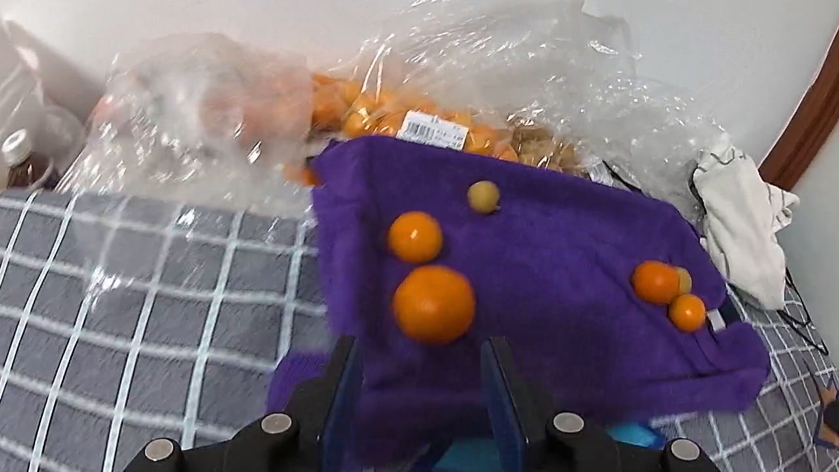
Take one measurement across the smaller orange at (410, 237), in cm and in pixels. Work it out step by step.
Physical span ~ 3.5 cm
Opposite edges: (386, 237), (443, 237)
Apparent span = 443 - 386 = 57 px
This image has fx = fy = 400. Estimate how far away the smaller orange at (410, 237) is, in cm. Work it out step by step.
Depth = focal length * physical span / apparent span = 400 * 3.5 / 57 = 24.6 cm
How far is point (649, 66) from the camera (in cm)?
40.1
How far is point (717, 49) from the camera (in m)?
0.377
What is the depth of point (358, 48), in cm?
35.8
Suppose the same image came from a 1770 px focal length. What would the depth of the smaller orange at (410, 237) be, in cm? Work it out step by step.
Depth = focal length * physical span / apparent span = 1770 * 3.5 / 57 = 108.7 cm
